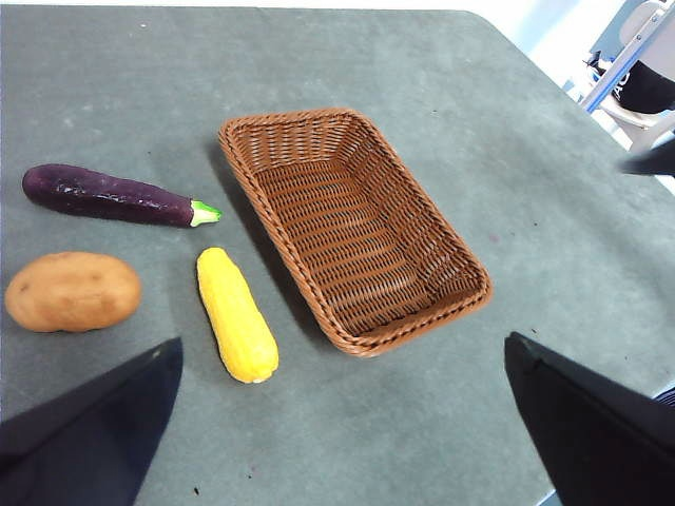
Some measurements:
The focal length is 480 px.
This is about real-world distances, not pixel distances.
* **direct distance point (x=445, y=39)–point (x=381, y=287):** 63.9 cm
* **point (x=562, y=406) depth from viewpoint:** 10.4 cm
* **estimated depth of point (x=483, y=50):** 95.8 cm
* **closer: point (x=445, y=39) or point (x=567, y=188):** point (x=567, y=188)
